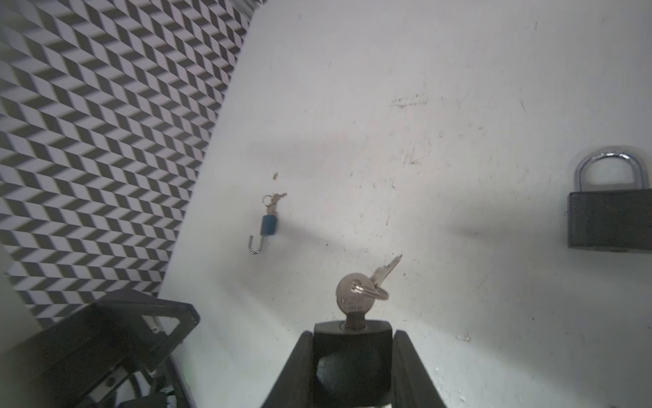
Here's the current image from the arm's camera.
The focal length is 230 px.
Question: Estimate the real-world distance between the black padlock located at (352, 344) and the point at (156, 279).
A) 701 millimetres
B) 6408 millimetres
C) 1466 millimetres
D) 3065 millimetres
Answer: A) 701 millimetres

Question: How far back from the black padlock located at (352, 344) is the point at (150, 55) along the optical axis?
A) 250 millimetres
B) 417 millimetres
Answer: B) 417 millimetres

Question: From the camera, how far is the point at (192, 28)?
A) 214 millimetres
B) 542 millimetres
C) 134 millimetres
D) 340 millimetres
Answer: B) 542 millimetres

